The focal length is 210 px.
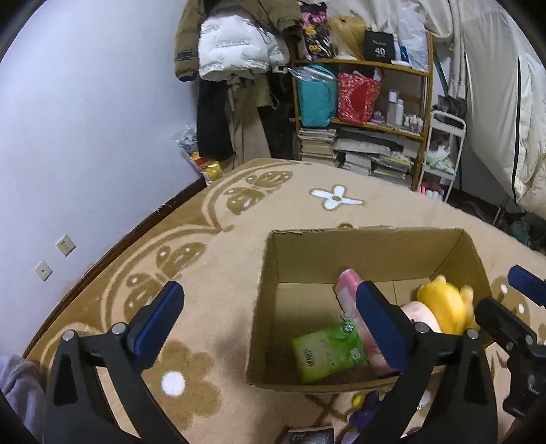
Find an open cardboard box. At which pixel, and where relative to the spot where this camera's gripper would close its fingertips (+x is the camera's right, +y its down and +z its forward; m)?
(341, 246), offset (0.076, -0.010, 0.083)

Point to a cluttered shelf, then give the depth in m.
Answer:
(362, 113), 0.850 m

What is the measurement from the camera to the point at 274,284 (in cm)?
24.6

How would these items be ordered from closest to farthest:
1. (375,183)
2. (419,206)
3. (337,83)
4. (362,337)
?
(362,337) → (419,206) → (375,183) → (337,83)

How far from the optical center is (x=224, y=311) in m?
0.262

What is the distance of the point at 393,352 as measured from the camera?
64mm

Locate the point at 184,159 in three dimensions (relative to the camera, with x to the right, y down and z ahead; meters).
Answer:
(-0.515, -0.384, 1.158)

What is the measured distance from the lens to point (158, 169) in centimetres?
104.0

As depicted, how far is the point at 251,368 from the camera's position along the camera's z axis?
0.415 feet

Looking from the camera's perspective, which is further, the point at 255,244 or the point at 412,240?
the point at 255,244

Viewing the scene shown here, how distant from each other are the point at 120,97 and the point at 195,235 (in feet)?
3.014

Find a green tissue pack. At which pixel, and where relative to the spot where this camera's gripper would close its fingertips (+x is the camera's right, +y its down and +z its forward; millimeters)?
[328, 352], offset (59, 97, 49)

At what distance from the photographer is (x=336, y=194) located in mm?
427

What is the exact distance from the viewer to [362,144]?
98.2cm

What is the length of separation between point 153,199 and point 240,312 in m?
1.065

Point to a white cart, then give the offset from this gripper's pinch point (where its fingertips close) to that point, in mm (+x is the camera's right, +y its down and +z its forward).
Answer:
(440, 150), offset (850, -394, 615)

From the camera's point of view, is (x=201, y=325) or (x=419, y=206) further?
(x=419, y=206)

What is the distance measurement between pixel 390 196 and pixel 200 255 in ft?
1.355

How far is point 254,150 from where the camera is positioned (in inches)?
45.01

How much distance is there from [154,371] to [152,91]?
46.50 inches

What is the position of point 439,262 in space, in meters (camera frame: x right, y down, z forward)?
(0.231, 0.054, 0.216)
